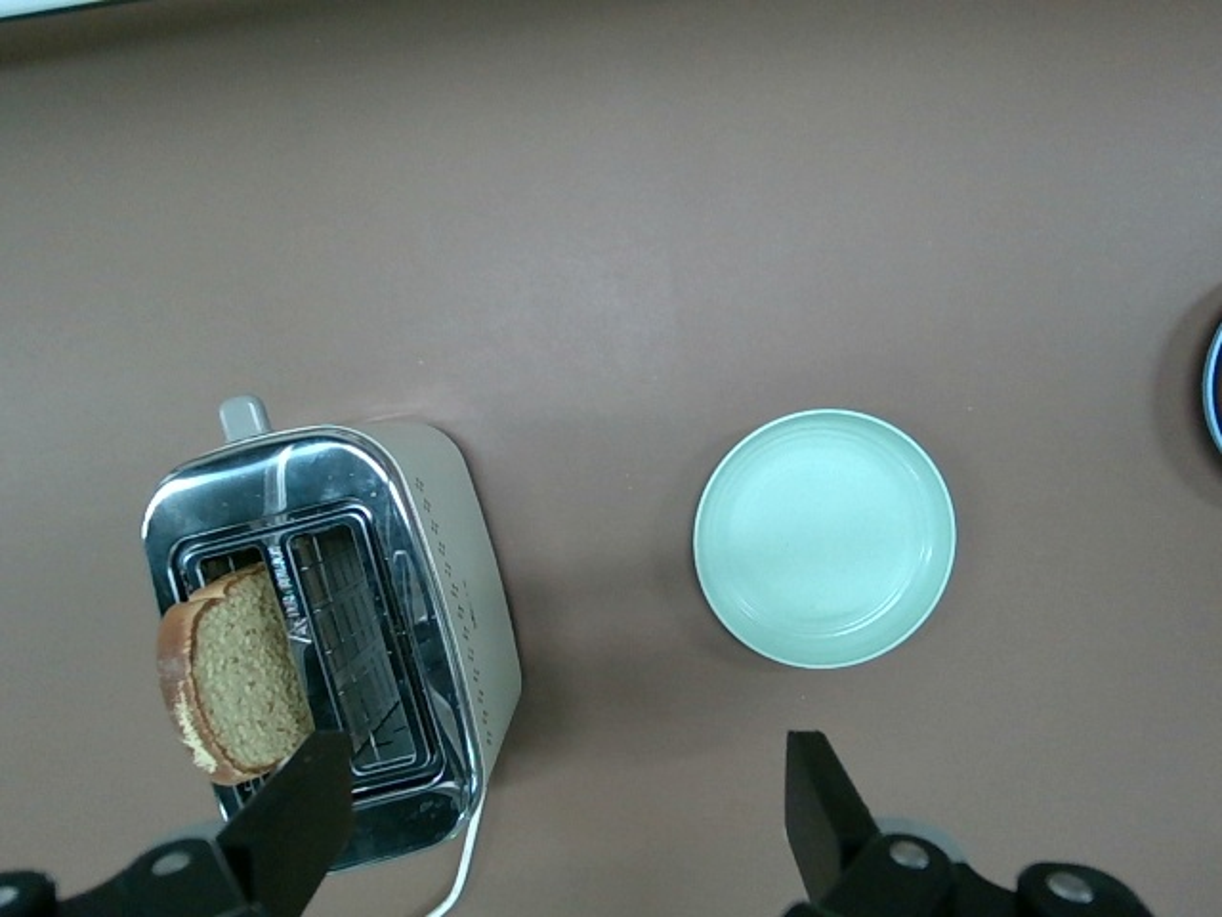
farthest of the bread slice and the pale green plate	pale green plate
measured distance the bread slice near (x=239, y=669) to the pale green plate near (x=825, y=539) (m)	0.410
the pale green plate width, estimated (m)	0.201
